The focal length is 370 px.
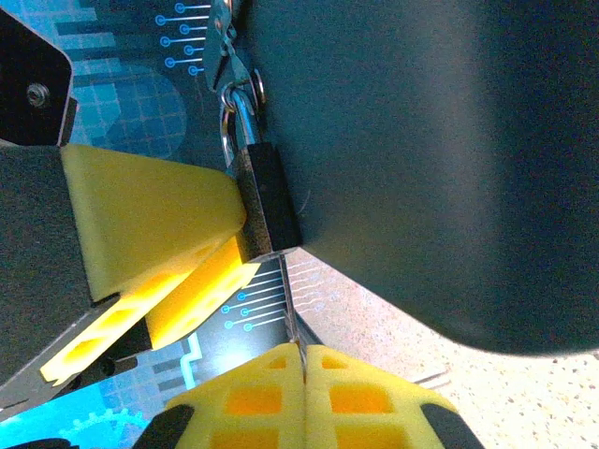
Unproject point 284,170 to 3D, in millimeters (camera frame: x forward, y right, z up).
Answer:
(101, -5, 16)

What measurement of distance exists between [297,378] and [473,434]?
32mm

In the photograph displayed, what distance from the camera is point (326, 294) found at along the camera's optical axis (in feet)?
1.655

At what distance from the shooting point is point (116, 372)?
0.135 meters

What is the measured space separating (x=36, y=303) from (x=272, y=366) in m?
0.050

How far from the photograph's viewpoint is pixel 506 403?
213mm

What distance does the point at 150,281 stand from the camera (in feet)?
0.270

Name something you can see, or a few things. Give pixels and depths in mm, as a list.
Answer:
- key [291,313]: 772 mm

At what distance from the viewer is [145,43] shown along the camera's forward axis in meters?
0.664

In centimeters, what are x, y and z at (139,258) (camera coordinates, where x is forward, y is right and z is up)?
(7.7, -3.4, -0.6)

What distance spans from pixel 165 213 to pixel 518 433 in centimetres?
23.4

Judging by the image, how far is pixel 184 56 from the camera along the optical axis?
2.259ft

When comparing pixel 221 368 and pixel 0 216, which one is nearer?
pixel 0 216

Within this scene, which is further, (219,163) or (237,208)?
(219,163)

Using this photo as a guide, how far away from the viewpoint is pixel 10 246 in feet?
0.246

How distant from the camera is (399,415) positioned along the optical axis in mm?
60

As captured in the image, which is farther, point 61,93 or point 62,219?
point 61,93

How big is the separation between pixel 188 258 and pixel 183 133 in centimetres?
68.2
